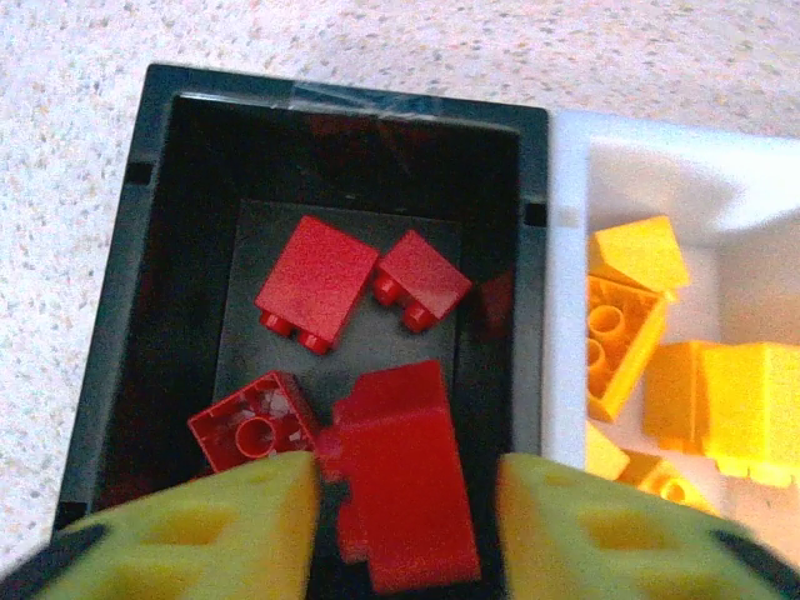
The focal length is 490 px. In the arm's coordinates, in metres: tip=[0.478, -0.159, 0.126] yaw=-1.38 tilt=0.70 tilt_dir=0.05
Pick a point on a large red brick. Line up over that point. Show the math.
Large red brick: at (403, 494)
Spot straight below the gripper: (406, 478)
Error right in the picture ≈ -0.001 m
Error up in the picture ≈ -0.003 m
Picture right, in the arm's axes = (cos(yaw), sin(yaw)) = (cos(-1.38), sin(-1.38)) = (0.190, -0.982)
Picture up, in the arm's axes = (-sin(yaw), cos(yaw)) = (0.982, 0.190)
Move = error right * picture right + error up * picture up = -0.001 * (0.190, -0.982) + (-0.003) * (0.982, 0.190) = (-0.003, 0.000) m
Goal = tip + move = (0.478, -0.159) + (-0.003, 0.000) = (0.475, -0.159) m
Length of the move = sqrt((-0.003)^2 + 0.000^2) = 0.003 m
Lined up to begin with (within 0.02 m)? 0.003 < 0.02, so yes
